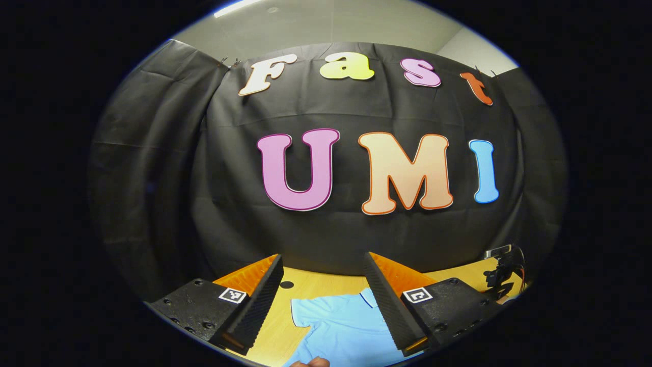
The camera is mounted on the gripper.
Of the surface at (389, 195) and the surface at (199, 230), nearest the camera position is the surface at (389, 195).
Of the surface at (457, 180) and the surface at (331, 252), nearest the camera position is the surface at (457, 180).
The surface at (303, 157) has a depth from the camera of 52 cm.
The direct distance between the surface at (433, 204) and the surface at (389, 158) works out to 23 cm.
The surface at (433, 204) has a depth from the camera of 44 cm.
The surface at (389, 158) appears at a camera distance of 46 cm.
